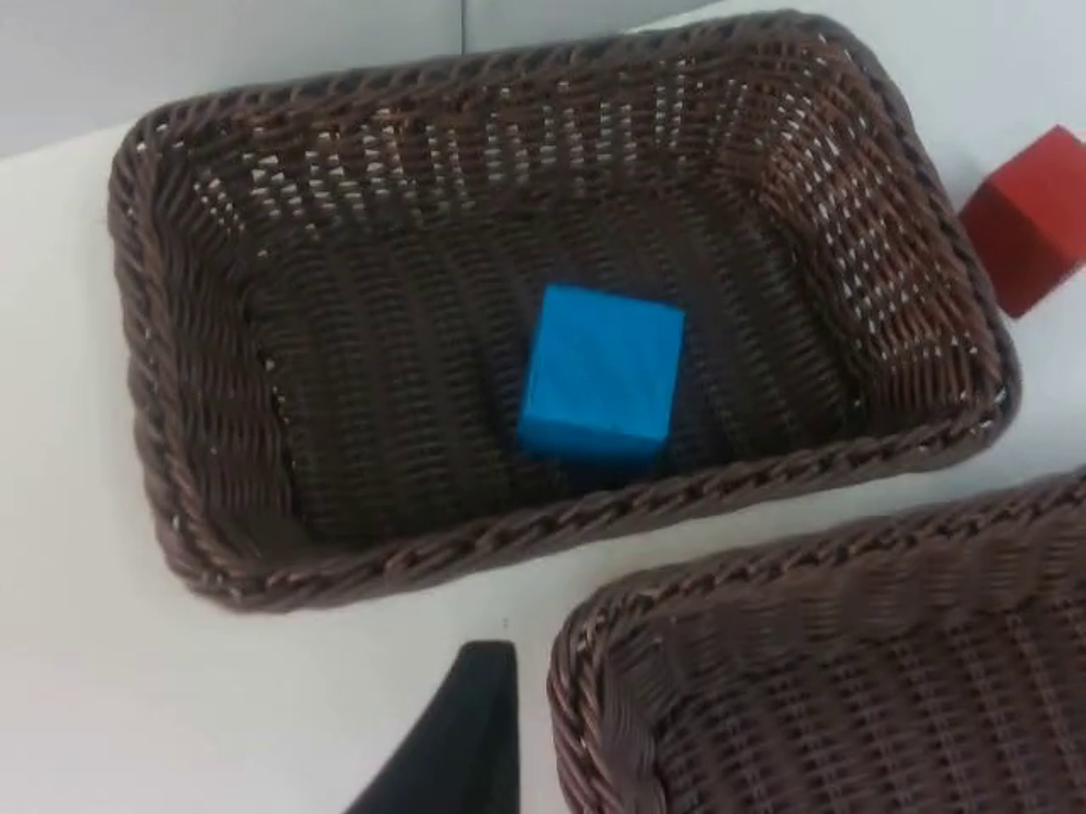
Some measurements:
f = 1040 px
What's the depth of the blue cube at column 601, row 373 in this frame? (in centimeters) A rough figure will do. ~35 cm
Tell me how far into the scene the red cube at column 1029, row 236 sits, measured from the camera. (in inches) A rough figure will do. ~16 in
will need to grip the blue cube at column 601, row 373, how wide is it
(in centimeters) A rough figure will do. ~5 cm
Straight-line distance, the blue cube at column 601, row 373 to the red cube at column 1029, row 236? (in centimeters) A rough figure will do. ~19 cm
